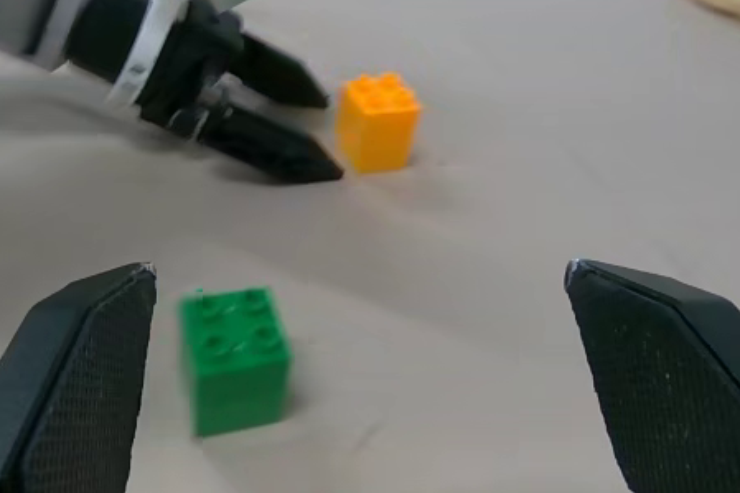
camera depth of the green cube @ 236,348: 211 millimetres
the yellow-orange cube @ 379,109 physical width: 42 millimetres
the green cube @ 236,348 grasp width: 34 millimetres
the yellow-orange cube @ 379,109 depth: 322 millimetres
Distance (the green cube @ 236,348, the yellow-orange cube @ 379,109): 157 millimetres
